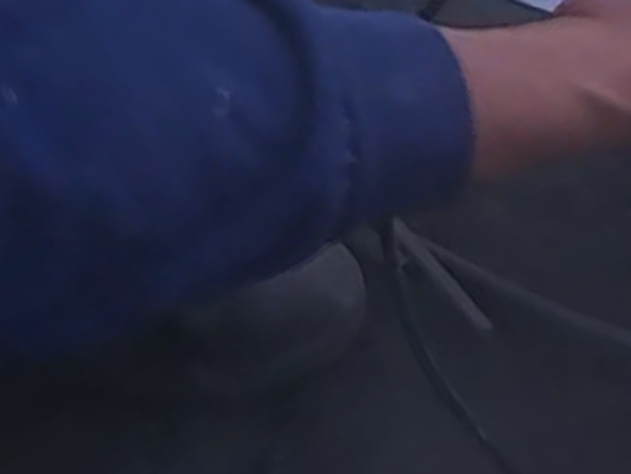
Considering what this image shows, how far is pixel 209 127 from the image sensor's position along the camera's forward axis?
273 millimetres

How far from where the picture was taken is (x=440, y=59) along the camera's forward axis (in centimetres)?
30.0

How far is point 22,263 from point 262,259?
62mm

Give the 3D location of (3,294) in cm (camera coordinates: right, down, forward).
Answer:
(-7.4, 1.4, 25.0)

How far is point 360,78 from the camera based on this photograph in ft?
0.95

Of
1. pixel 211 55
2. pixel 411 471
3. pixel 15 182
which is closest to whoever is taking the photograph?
pixel 15 182

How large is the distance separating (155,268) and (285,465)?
0.33 metres

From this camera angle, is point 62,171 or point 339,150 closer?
point 62,171

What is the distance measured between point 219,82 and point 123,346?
0.32 m

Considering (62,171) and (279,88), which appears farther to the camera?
(279,88)

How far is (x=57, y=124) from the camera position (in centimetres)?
25.8

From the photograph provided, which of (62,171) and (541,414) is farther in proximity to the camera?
(541,414)

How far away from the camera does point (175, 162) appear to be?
269 mm

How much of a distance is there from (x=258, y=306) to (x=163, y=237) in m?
0.33

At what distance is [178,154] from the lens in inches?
10.60

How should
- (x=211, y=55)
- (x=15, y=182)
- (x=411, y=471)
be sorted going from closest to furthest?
(x=15, y=182), (x=211, y=55), (x=411, y=471)

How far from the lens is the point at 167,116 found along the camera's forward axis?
0.888 feet

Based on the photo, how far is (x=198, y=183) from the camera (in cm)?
27.1

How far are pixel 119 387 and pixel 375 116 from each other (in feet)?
1.08

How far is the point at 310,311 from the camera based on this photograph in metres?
0.60

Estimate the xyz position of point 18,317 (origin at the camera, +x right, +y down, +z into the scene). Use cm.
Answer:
(-7.1, 2.0, 25.5)

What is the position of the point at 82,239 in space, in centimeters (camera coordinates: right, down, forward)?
(-5.6, 0.1, 25.8)

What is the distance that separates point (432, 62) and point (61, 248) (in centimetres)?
11.7
